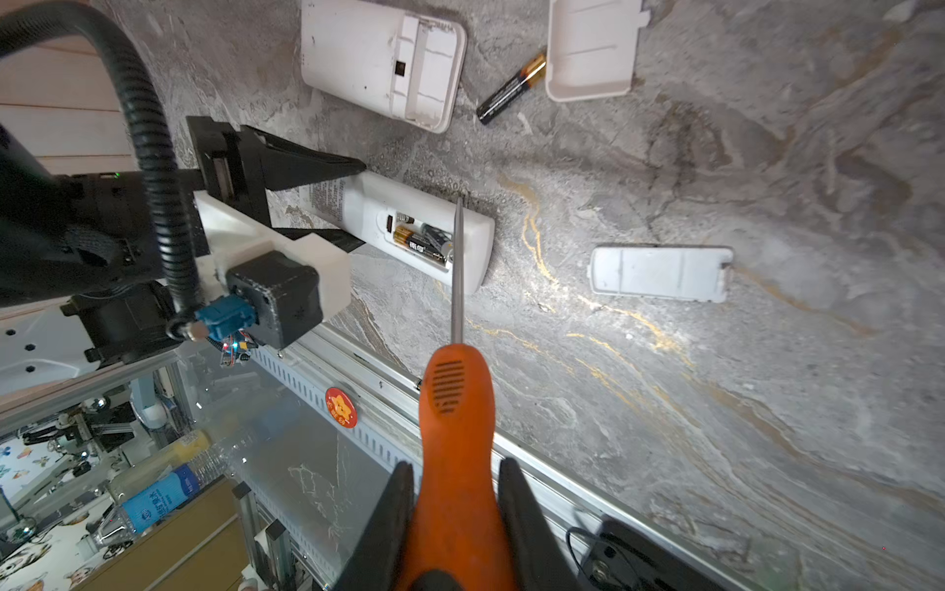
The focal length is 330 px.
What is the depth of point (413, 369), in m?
0.298
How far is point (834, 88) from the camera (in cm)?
12.1
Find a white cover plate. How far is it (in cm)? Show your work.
Pixel: (591, 50)
Opposite edges: (547, 51), (636, 51)
Apparent size = 636 - 547 = 89 px
Physical size ≈ 4.0 cm
Depth = focal length × physical size / apparent size = 330 × 4.0 / 89 = 14.8 cm
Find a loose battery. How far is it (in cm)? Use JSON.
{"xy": [510, 87], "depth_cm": 17.2}
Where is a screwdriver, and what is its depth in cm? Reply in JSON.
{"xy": [456, 410], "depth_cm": 8.6}
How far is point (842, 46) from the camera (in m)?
0.117
